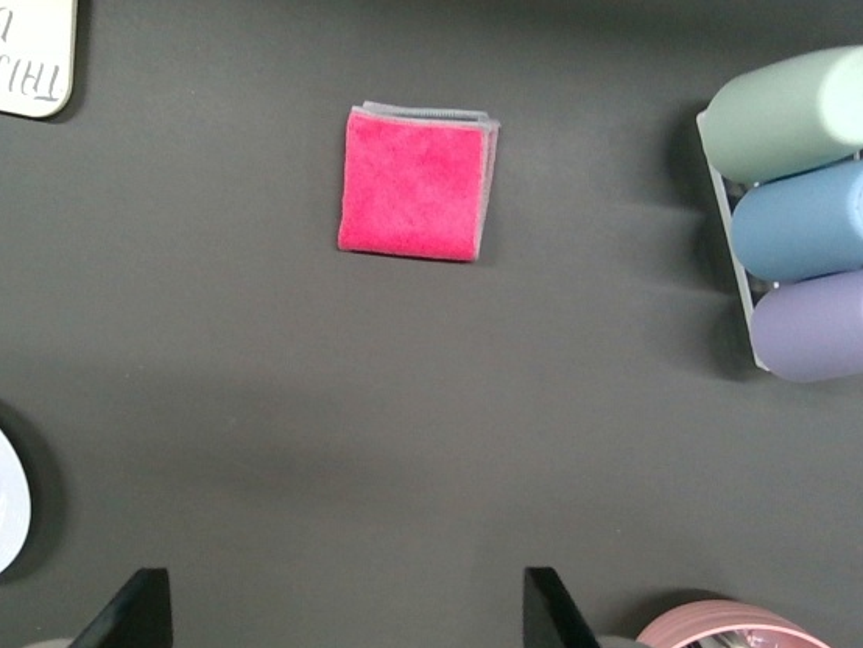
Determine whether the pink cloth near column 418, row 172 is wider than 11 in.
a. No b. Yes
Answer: a.
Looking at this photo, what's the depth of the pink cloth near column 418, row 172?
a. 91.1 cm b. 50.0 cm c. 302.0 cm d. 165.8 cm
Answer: b.
